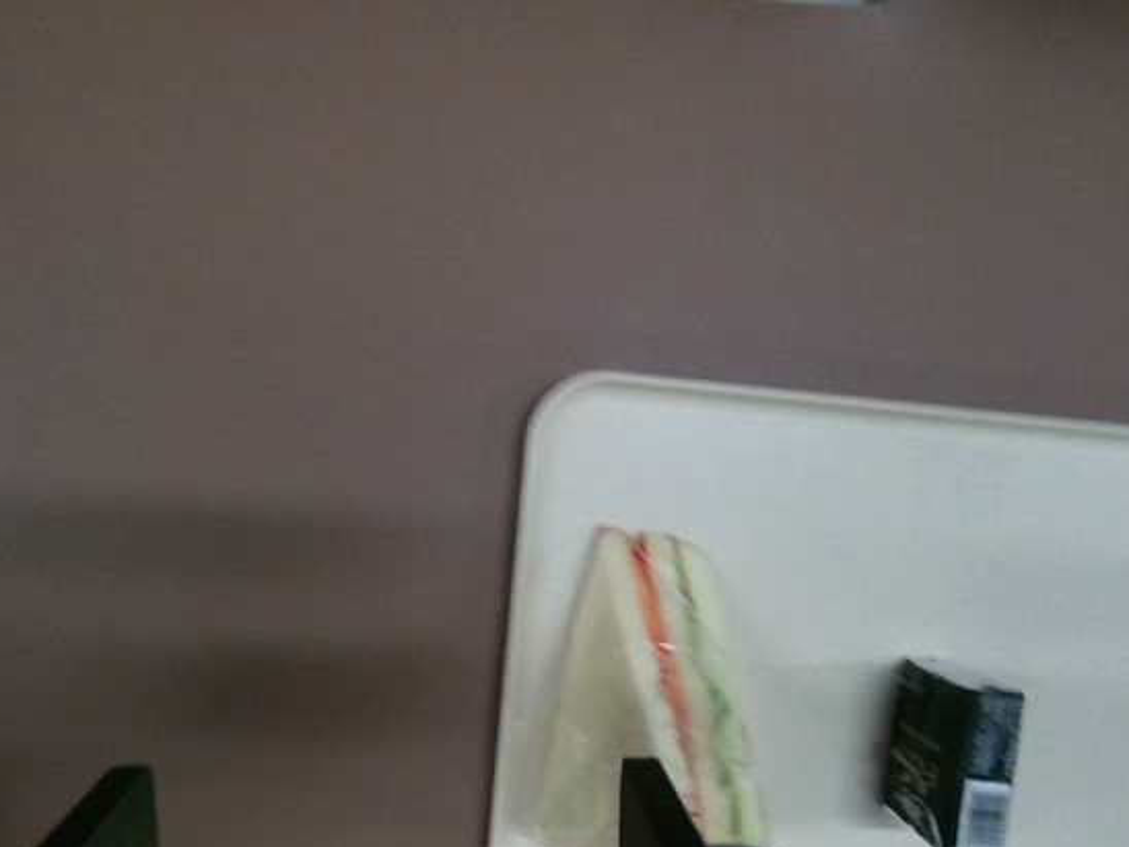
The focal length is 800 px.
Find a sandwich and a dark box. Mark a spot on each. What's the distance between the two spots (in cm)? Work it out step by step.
Sandwich: pixel (660, 693), depth ≈ 29.7 cm
Dark box: pixel (952, 755), depth ≈ 32.3 cm
Offset across the image ≈ 12.9 cm
Depth offset = 32.3 - 29.7 = 2.6 cm
Distance = √(offset across the image² + depth offset²) = √(12.9² + 2.6²) = 13.2 cm
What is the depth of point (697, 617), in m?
0.328
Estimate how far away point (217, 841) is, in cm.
35.8
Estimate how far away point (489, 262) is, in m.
0.351
